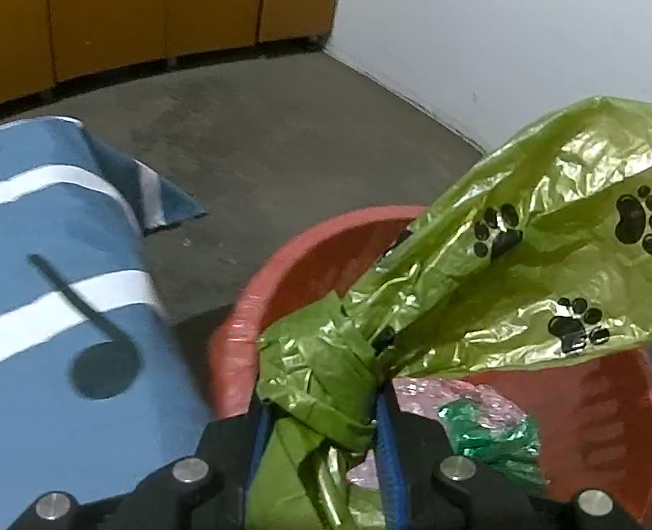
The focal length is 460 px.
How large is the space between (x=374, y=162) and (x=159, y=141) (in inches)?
24.43

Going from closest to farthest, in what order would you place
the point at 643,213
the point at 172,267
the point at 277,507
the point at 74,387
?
1. the point at 277,507
2. the point at 643,213
3. the point at 74,387
4. the point at 172,267

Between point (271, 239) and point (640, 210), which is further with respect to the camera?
point (271, 239)

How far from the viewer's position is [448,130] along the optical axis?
60.23 inches

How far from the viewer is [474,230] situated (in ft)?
0.329

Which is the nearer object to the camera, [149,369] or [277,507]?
[277,507]

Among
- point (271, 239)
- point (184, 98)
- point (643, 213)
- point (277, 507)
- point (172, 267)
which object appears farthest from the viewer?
point (184, 98)

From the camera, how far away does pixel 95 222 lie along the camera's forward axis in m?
0.266

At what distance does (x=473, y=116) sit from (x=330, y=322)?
1498mm

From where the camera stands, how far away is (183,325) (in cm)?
81.1

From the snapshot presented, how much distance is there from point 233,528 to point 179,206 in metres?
0.559

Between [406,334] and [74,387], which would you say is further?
[74,387]

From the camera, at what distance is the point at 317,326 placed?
0.102 metres

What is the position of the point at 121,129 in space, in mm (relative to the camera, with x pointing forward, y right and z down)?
(1233, -607, -406)

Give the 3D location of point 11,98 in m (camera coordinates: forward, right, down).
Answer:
(1.185, -1.037, -0.554)

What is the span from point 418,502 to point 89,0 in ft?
5.192

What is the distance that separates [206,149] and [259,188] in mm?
226

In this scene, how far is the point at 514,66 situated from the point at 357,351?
1404 millimetres

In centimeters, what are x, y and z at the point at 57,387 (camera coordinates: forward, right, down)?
(18.0, -12.3, 5.6)

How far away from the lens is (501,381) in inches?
14.46

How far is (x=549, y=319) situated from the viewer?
0.342 feet

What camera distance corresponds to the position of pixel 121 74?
4.882 feet

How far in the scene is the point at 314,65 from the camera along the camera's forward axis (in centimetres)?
176.1
